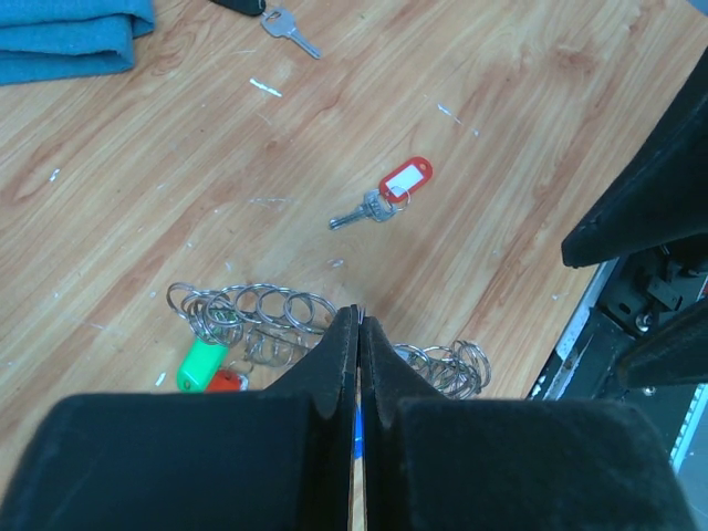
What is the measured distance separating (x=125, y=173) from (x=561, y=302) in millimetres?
332

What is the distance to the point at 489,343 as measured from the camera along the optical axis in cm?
31.7

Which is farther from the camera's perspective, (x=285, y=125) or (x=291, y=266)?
(x=285, y=125)

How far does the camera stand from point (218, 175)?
303mm

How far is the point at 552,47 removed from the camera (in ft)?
1.28

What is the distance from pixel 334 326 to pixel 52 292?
0.761 feet

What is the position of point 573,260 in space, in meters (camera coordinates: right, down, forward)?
(0.078, -0.003, 0.158)

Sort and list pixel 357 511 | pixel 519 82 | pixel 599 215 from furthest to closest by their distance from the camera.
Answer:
pixel 519 82
pixel 599 215
pixel 357 511

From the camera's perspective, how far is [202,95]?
0.31 m

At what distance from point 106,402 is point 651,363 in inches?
5.02

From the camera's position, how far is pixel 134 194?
11.38 inches

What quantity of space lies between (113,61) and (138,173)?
83mm

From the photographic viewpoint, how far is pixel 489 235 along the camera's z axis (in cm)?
33.6

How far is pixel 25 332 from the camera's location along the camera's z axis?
259 millimetres

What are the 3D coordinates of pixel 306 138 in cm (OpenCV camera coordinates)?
(-4.0, -9.8, 32.3)

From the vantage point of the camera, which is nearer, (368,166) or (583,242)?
(583,242)

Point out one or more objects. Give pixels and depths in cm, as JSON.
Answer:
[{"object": "loose red-tagged key", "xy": [387, 194], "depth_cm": 32.4}, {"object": "black-headed key", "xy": [290, 27], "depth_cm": 33.9}, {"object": "green tag", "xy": [200, 363], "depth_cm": 26.1}]

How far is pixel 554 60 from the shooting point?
38.9 centimetres
